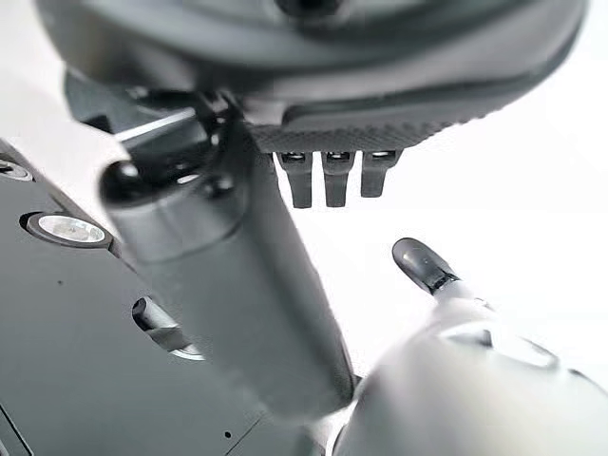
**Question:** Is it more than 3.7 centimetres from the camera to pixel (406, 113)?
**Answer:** Yep.

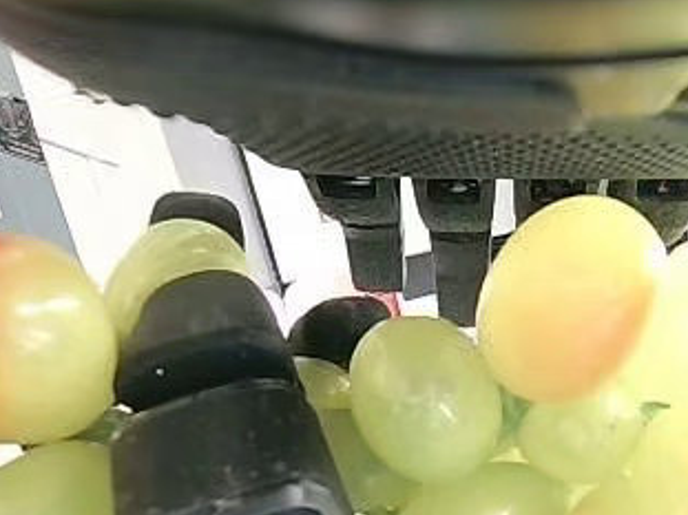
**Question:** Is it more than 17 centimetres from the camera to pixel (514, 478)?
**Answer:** Nope.

